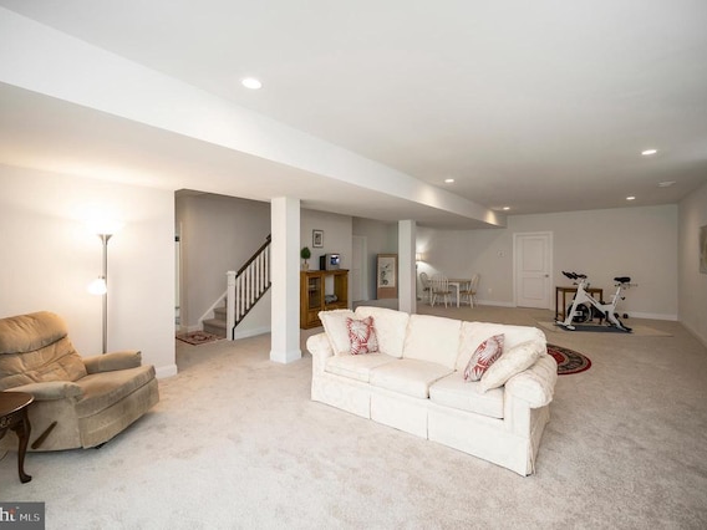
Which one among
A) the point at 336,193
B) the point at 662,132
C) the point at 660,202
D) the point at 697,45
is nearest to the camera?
the point at 697,45

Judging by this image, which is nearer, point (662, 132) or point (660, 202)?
point (662, 132)

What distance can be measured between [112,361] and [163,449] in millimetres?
1067

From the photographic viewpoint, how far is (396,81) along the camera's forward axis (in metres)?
2.48

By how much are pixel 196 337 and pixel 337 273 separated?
10.3 feet

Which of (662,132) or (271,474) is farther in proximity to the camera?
(662,132)

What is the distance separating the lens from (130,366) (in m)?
3.30

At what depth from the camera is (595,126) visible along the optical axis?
10.8 feet

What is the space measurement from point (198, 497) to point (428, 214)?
585 centimetres

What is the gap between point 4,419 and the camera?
2167mm

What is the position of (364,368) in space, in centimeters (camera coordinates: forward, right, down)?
(324, 10, 93)

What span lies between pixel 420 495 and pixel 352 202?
156 inches

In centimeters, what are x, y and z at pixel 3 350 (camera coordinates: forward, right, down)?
(261, -251, 61)

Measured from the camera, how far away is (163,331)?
4.43m

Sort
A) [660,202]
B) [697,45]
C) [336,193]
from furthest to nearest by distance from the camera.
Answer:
[660,202] > [336,193] > [697,45]

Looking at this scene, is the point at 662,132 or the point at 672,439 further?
the point at 662,132

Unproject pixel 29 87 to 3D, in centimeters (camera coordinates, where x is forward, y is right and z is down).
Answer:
(186, -165, -91)

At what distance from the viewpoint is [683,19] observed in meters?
1.83

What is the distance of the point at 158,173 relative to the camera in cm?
355

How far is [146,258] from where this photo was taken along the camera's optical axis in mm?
4299

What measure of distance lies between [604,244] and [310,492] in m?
9.24

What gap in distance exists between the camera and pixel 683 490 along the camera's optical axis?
2190 mm

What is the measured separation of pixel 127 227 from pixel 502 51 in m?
4.07
